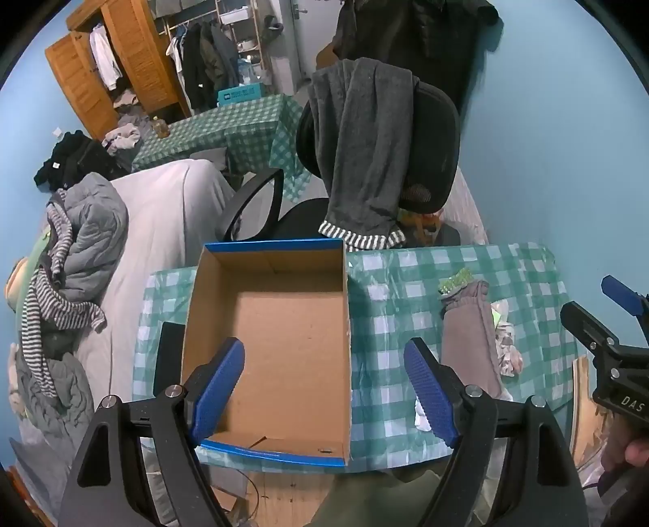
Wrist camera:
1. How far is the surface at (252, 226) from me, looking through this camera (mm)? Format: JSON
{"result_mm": 1384}
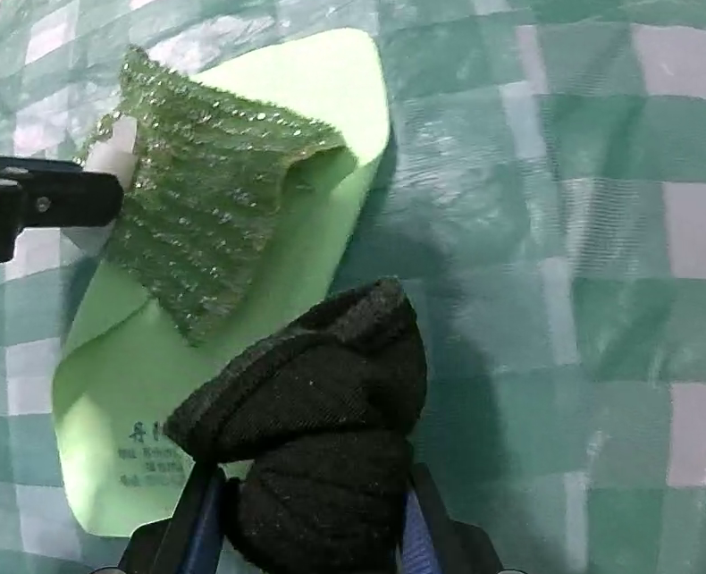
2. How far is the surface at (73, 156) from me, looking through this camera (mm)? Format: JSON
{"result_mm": 209}
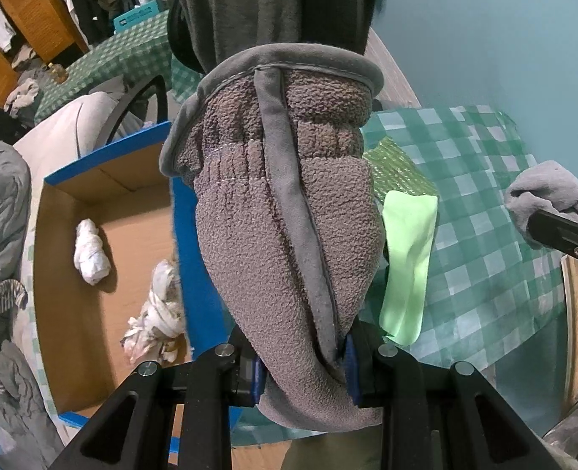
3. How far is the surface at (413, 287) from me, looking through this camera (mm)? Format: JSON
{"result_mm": 271}
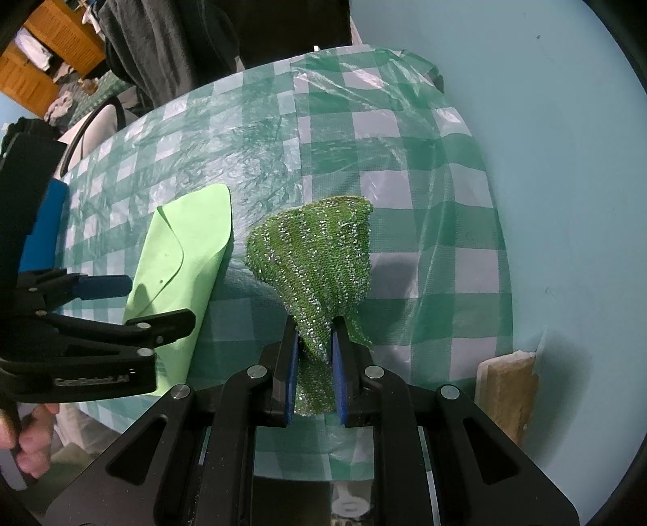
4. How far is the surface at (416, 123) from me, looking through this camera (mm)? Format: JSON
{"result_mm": 163}
